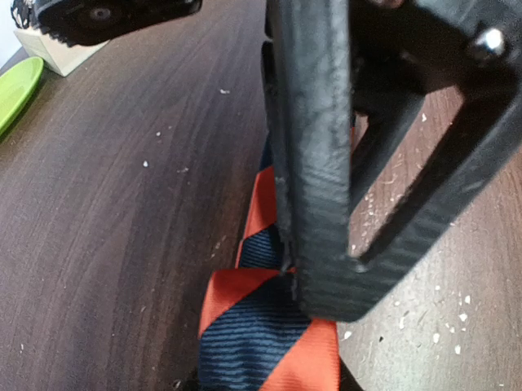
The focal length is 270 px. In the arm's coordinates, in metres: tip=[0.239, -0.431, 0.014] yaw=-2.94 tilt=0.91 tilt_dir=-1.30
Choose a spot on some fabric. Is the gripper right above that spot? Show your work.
Fabric: at (262, 345)
Where the gripper would land: (270, 345)
Offset right in the image ≈ 0.001 m
Offset up in the image ≈ 0.001 m
Image right, in the arm's axes = (cos(yaw), sin(yaw)) = (cos(-2.94), sin(-2.94)) = (-0.980, -0.200)
Image up, in the arm's axes = (-sin(yaw), cos(yaw)) = (0.200, -0.980)
Move = offset right × image right + offset up × image up = 0.001 × (-0.980, -0.200) + 0.001 × (0.200, -0.980) = (-0.001, -0.001) m
Goal = tip + move = (0.239, -0.431) + (-0.001, -0.001) = (0.238, -0.432) m
Length of the move = √((-0.001)² + (-0.001)²) = 0.001 m
Lined up (within 0.02 m)? 0.001 < 0.02, so yes
